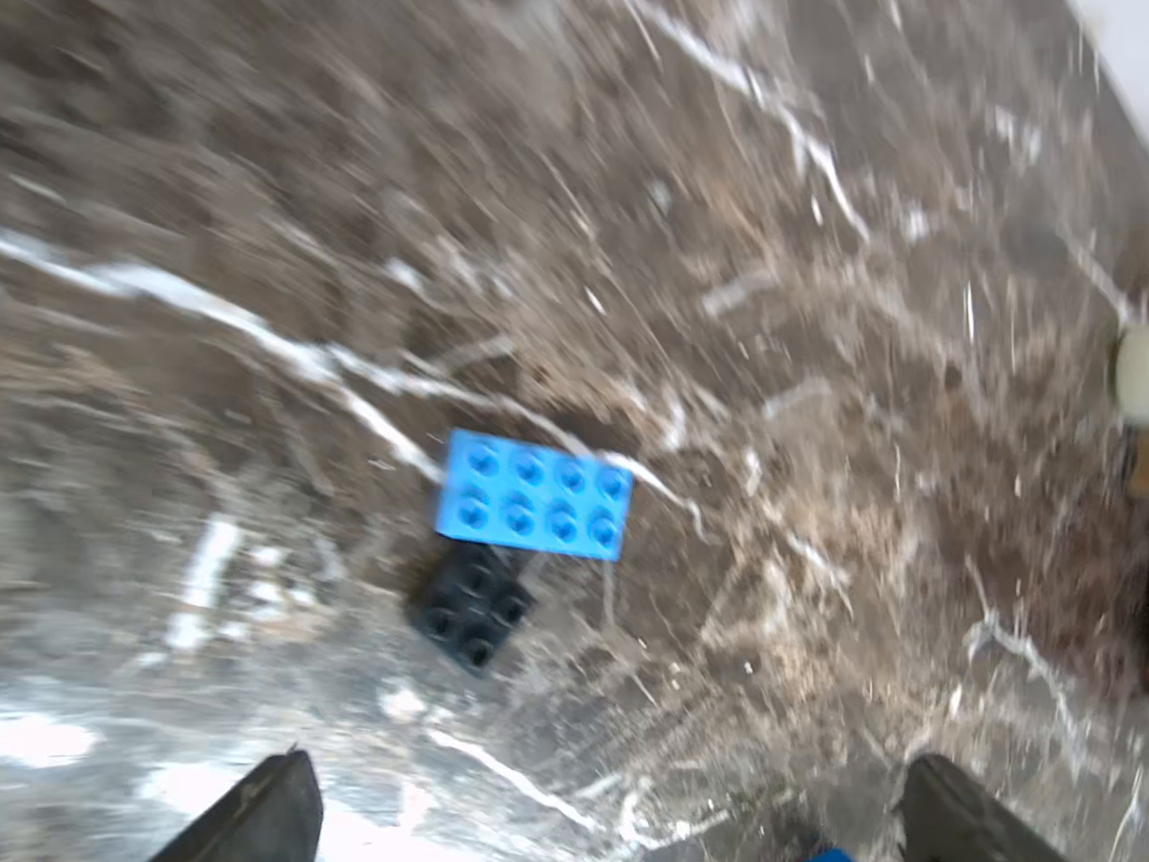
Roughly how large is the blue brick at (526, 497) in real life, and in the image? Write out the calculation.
Physical size ~ 6.5 cm
Edge pixels: (444, 482), (626, 515)
Apparent size = sqrt((626 - 444)**2 + (515 - 482)**2) = 185 px
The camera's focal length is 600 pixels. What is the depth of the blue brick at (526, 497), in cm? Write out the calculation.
Distance = focal length * physical size / apparent size = 600 * 6.5 / 185 = 21.1 cm
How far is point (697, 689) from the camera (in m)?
0.26
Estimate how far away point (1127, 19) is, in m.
0.39
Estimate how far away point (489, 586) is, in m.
0.20
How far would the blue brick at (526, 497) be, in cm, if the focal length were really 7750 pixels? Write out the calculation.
Distance = focal length * physical size / apparent size = 7750 * 6.5 / 185 = 272.3 cm
